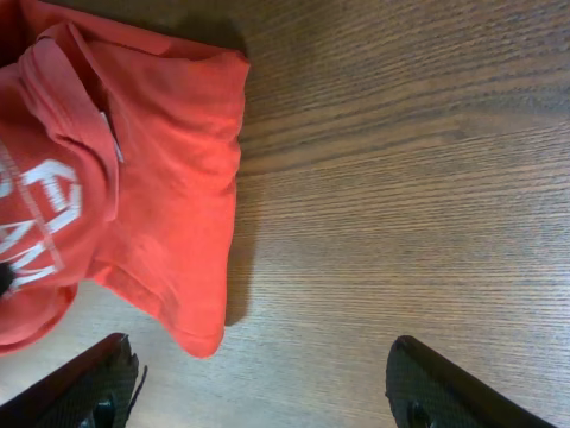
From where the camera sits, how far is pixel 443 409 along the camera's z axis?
2.76 inches

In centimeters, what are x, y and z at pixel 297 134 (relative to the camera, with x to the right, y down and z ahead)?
(0.6, -4.1, 20.1)

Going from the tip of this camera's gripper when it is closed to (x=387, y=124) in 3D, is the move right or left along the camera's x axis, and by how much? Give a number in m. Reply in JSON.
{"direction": "right", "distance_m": 0.053}

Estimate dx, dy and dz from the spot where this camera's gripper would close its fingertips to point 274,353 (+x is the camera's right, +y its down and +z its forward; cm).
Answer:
(-0.1, 6.5, 18.1)

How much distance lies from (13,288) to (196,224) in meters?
0.10

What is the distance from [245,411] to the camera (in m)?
0.32

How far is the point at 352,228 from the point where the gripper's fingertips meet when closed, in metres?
0.12

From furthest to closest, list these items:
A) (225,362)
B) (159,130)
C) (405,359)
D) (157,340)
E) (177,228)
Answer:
(157,340)
(225,362)
(177,228)
(159,130)
(405,359)

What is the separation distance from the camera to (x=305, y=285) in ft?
0.78

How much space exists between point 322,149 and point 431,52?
64 mm

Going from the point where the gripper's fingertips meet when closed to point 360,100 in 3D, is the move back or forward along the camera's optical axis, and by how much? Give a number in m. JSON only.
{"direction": "forward", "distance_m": 0.087}

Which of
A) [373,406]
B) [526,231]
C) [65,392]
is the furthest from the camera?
[373,406]

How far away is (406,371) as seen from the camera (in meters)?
0.09

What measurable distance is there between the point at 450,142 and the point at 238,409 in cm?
27.1

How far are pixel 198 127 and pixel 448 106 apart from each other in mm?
117

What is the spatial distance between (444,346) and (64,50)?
0.26 meters

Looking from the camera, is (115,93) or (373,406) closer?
(115,93)

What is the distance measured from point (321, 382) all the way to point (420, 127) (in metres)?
0.18

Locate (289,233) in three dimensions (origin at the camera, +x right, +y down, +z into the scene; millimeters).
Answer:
(2, 12, 229)

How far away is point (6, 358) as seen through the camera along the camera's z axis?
1.684 feet

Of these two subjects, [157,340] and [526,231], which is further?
[157,340]

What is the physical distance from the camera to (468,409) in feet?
0.21

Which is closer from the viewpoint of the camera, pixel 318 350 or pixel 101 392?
pixel 101 392

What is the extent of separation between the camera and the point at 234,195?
218 millimetres

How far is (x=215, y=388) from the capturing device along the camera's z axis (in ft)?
1.06

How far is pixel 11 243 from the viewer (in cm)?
18.3

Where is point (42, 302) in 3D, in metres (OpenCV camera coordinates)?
(-0.140, 0.051, 0.212)
